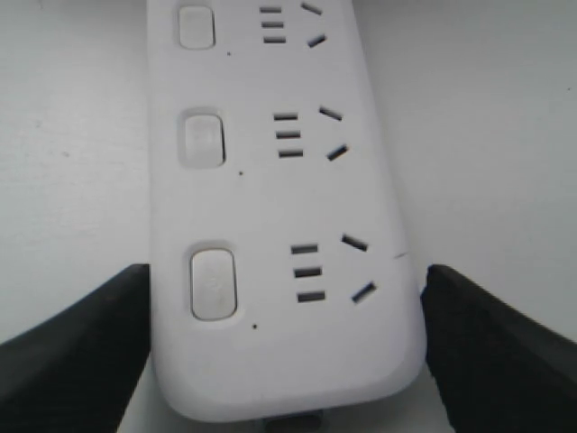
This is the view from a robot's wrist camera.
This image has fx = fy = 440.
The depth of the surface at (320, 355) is 11 centimeters.
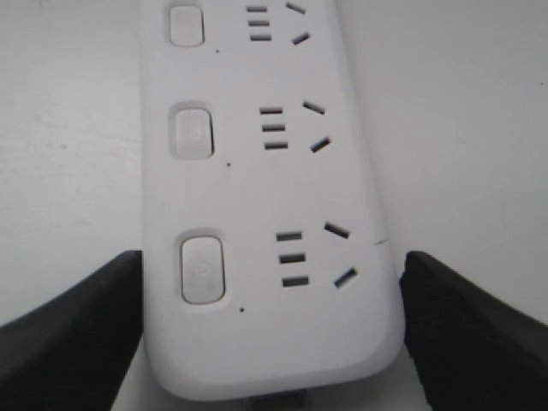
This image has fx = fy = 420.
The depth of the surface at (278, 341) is 11 centimeters.
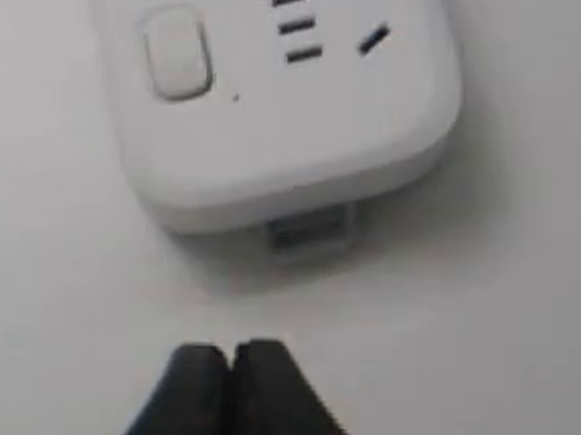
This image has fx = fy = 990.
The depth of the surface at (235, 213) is 20 centimeters.
